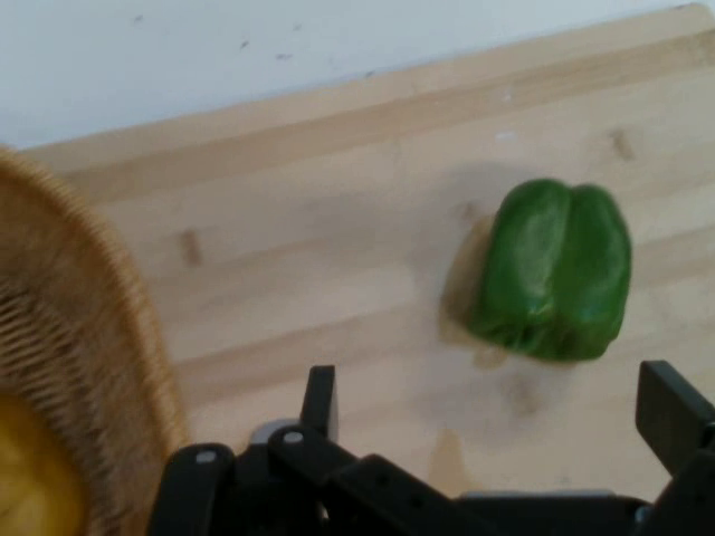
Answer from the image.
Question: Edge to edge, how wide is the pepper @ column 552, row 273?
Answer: 6.4 cm, roughly.

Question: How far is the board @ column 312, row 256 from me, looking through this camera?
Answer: Looks like 36.5 cm.

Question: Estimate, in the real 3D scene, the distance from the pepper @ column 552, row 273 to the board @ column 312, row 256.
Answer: Looks like 12.9 cm.

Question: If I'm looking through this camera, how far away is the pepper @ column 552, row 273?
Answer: About 29.8 cm.

